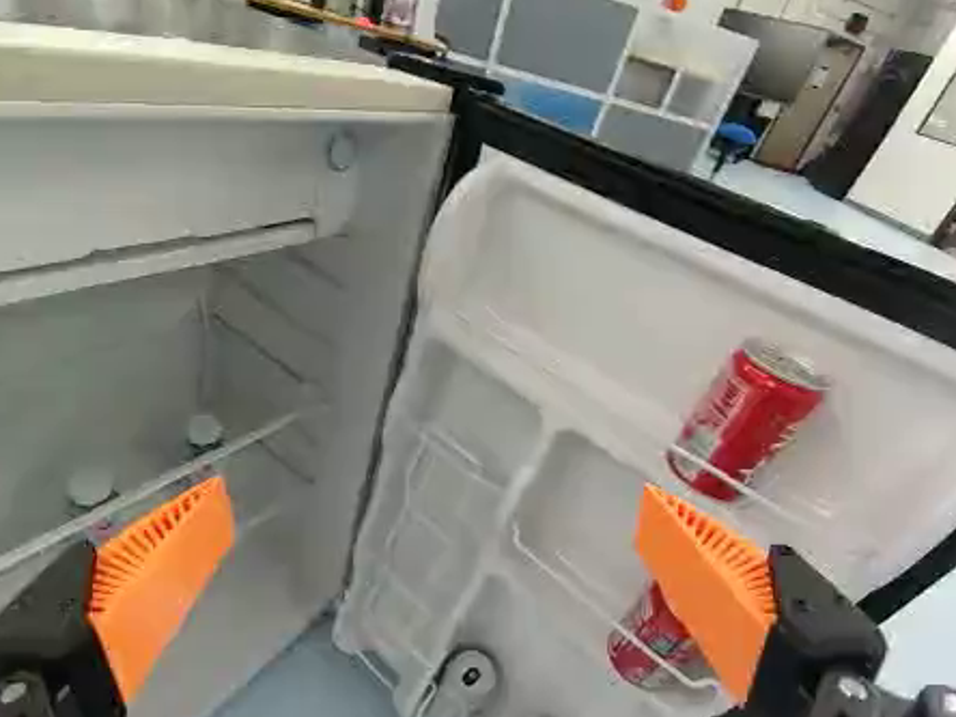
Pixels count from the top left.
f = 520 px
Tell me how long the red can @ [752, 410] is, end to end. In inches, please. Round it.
4 in
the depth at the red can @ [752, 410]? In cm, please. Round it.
32 cm
